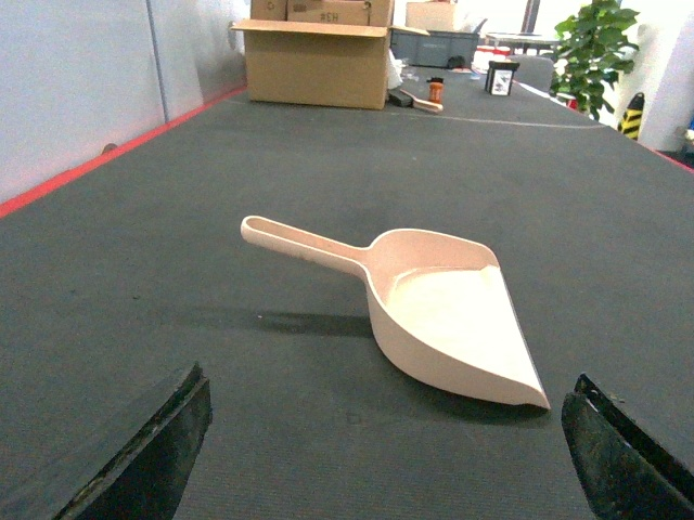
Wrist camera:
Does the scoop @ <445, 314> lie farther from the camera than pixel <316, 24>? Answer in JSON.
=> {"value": false}
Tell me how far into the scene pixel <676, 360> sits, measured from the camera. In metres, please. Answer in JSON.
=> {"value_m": 0.427}
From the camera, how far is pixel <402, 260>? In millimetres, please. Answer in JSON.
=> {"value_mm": 517}
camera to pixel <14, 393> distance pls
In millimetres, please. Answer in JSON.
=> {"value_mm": 350}
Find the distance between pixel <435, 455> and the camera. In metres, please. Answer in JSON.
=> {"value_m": 0.321}
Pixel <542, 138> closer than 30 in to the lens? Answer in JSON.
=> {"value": false}
